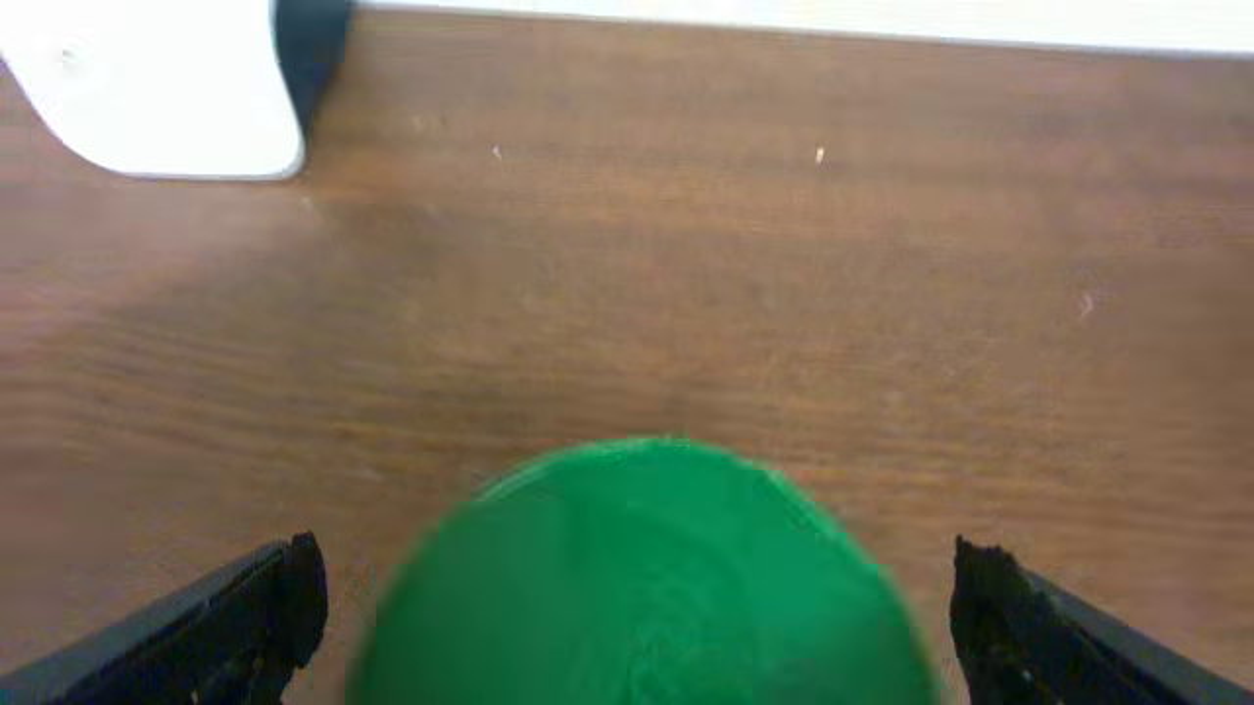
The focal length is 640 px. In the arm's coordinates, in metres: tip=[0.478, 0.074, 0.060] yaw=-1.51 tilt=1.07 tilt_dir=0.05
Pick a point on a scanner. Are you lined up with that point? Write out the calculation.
Scanner: pixel (159, 89)
Spot straight below the gripper: (620, 583)
Gap right in the picture ≈ -0.161 m
Gap up in the picture ≈ 0.174 m
Picture right, in the arm's axes = (cos(yaw), sin(yaw)) = (cos(-1.51), sin(-1.51)) = (0.061, -0.998)
Picture up, in the arm's axes = (-sin(yaw), cos(yaw)) = (0.998, 0.061)
Move = gap right × picture right + gap up × picture up = -0.161 × (0.061, -0.998) + 0.174 × (0.998, 0.061) = (0.164, 0.171) m
Target = tip + move = (0.478, 0.074) + (0.164, 0.171) = (0.642, 0.245) m
Distance to move = √(0.164² + 0.171²) = 0.237 m
Lined up (within 0.02 m)? 0.237 ≥ 0.02, so no
